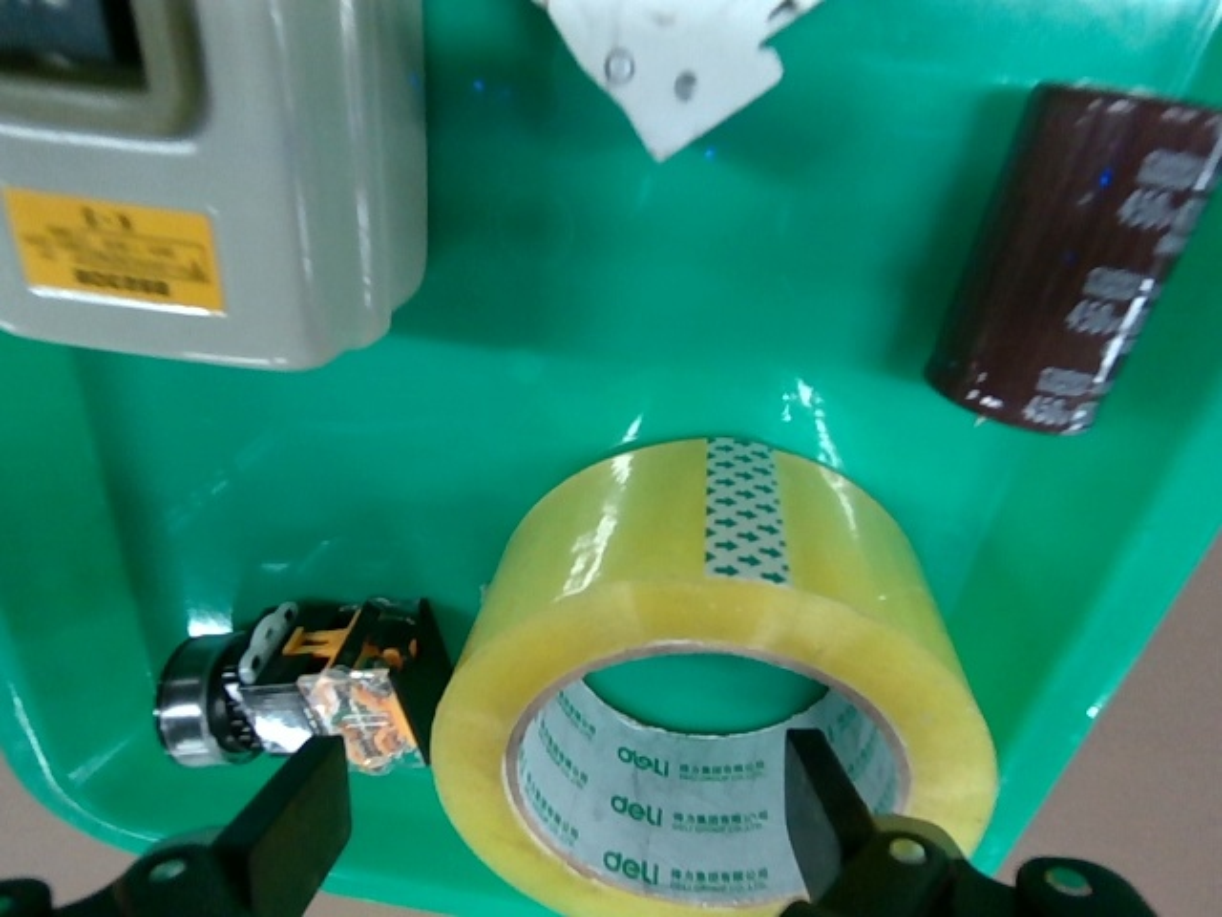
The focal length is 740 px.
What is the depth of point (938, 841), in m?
0.105
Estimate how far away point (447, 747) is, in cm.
14.7
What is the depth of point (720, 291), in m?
0.147
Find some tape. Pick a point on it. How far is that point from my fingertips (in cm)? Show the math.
Where the fingertips would meet: at (570, 746), depth: about 16.4 cm
Tape: at (697, 545), depth: about 12.9 cm
Ahead = object depth - fingertip depth = 12.9 - 16.4 = -3.5 cm
Right of the fingertips: about 2.4 cm
Down from the fingertips: about -4.9 cm
Total distance = sqrt(ahead^2 + right^2 + down^2) = sqrt((-3.5)^2 + 2.4^2 + (-4.9)^2) = 6.5 cm
